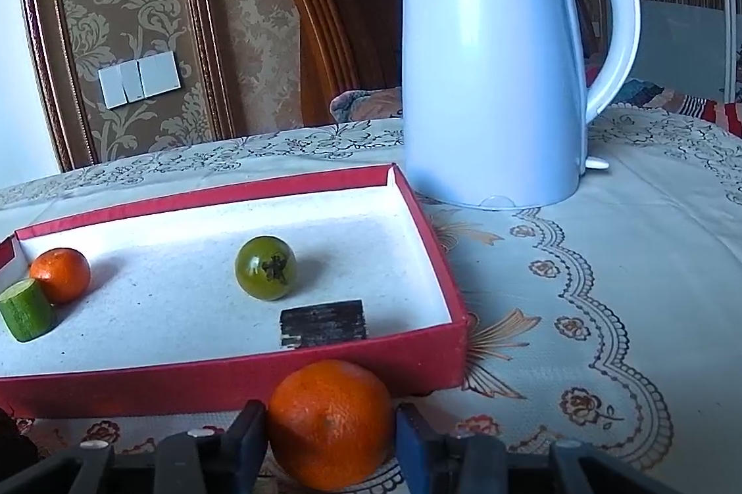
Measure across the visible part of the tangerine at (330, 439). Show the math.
Actual size ≈ 3.9 cm
Opposite edges: (330, 360), (330, 490)
Apparent size = 490 − 360 = 130 px
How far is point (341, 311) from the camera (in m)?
0.196
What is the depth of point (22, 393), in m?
0.192
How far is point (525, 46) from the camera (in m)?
0.294
